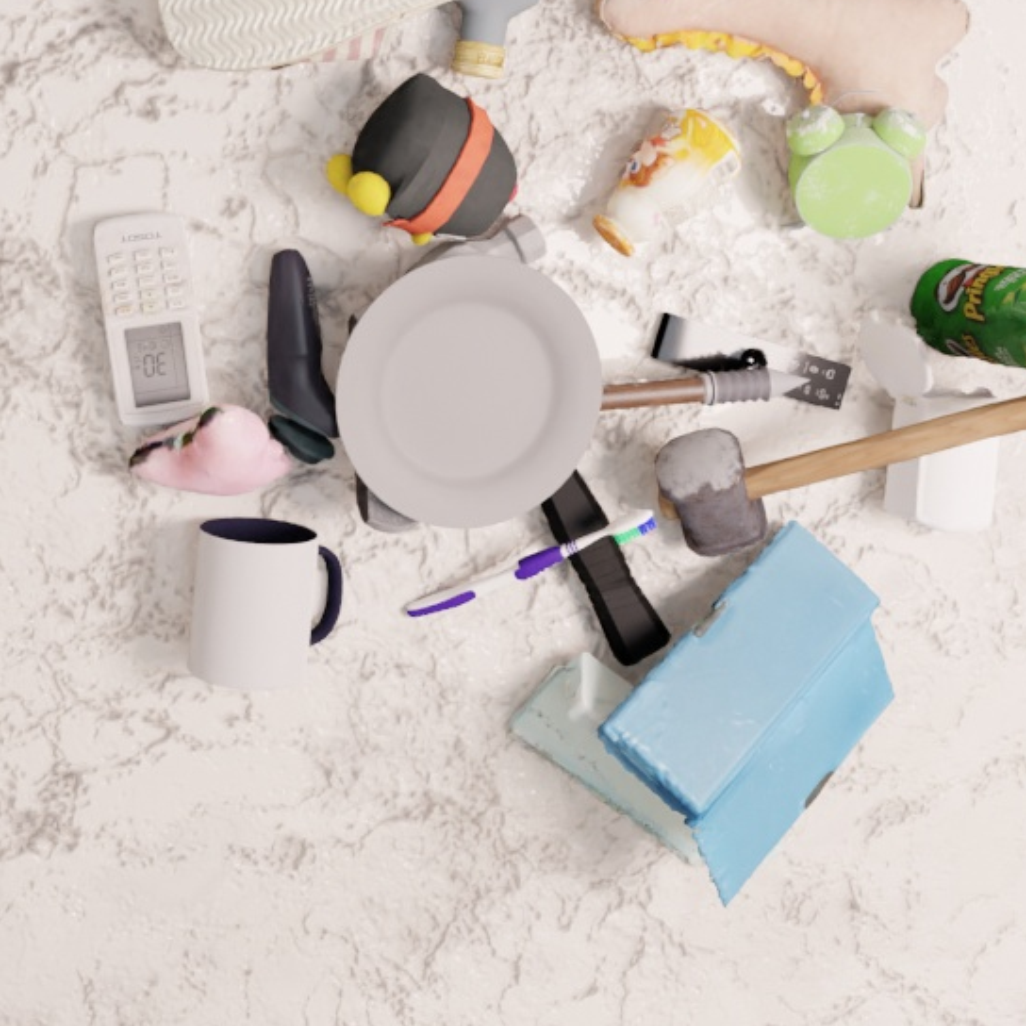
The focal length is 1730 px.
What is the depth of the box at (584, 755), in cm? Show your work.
Edge pixels: (510, 718), (702, 857)
Actual size ≈ 17.1 cm
Size in the image = √((702 - 510)² + (857 - 718)²) = 237 px
Distance = focal length × actual size / size in the image = 1730 × 17.1 / 237 = 124.8 cm
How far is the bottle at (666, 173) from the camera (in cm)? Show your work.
Edge pixels: (721, 123), (604, 241)
Actual size ≈ 11.3 cm
Size in the image = √((721 - 604)² + (241 - 123)²) = 166 px
Distance = focal length × actual size / size in the image = 1730 × 11.3 / 166 = 117.8 cm
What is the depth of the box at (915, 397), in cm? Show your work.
Edge pixels: (910, 328), (942, 531)
Actual size ≈ 14.7 cm
Size in the image = √((942 - 910)² + (531 - 328)²) = 206 px
Distance = focal length × actual size / size in the image = 1730 × 14.7 / 206 = 123.5 cm
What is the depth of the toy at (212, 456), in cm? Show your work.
Edge pixels: (140, 479), (263, 418)
Actual size ≈ 9.0 cm
Size in the image = √((263 - 140)² + (479 - 418)²) = 137 px
Distance = focal length × actual size / size in the image = 1730 × 9.0 / 137 = 113.6 cm
